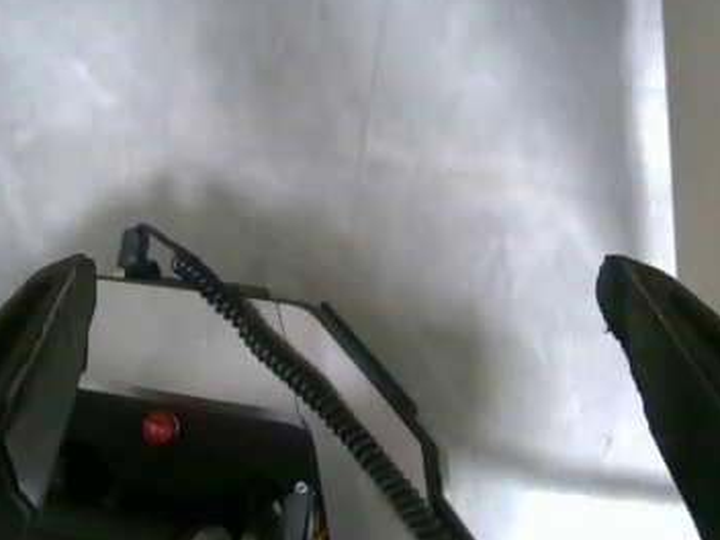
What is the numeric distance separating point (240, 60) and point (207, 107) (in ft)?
0.234

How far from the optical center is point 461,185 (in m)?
0.783

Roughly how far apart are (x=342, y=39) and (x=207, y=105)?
0.613ft

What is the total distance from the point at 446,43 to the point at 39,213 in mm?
553

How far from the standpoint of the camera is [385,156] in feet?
2.624

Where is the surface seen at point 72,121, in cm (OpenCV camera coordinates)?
(-38.1, -19.6, 85.1)

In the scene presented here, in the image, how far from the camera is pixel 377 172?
79.8cm

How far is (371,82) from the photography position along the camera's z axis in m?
0.807

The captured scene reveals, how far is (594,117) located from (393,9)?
26.3 cm

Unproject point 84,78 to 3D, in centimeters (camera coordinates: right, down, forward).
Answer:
(-36.5, -25.3, 85.4)

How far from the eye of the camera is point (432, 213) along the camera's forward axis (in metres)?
0.781

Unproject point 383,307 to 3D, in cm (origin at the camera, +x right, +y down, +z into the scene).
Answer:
(2.4, 4.5, 76.7)

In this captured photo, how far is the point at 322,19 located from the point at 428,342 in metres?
0.408

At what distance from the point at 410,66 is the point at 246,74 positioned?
202mm

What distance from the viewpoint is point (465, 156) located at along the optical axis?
0.788 metres

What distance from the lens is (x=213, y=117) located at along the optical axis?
0.833 meters

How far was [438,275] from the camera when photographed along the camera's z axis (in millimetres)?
767

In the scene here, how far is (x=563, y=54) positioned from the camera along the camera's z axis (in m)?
0.777
